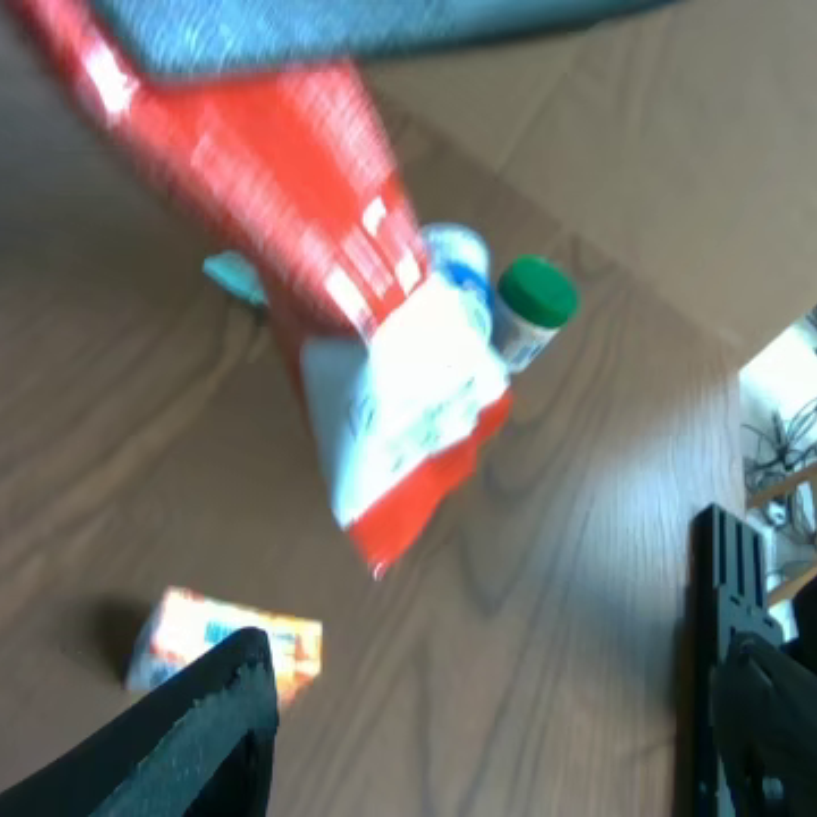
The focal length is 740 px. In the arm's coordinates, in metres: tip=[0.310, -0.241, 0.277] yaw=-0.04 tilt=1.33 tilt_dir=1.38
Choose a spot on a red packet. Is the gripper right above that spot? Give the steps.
Red packet: at (264, 146)
Spot straight below the gripper: below the picture
Offset right in the picture ≈ -0.050 m
Offset up in the picture ≈ 0.033 m
Picture right, in the arm's axes = (cos(yaw), sin(yaw)) = (cos(-0.04), sin(-0.04)) = (0.999, -0.040)
Picture up, in the arm's axes = (-sin(yaw), cos(yaw)) = (0.040, 0.999)
Move = offset right · picture right + offset up · picture up = -0.050 · (0.999, -0.040) + 0.033 · (0.040, 0.999) = (-0.049, 0.035) m
New position = tip + move = (0.310, -0.241) + (-0.049, 0.035) = (0.261, -0.206) m
Distance to move = √((-0.049)² + 0.035²) = 0.060 m
Lined up (within 0.02 m)? 0.060 ≥ 0.02, so no
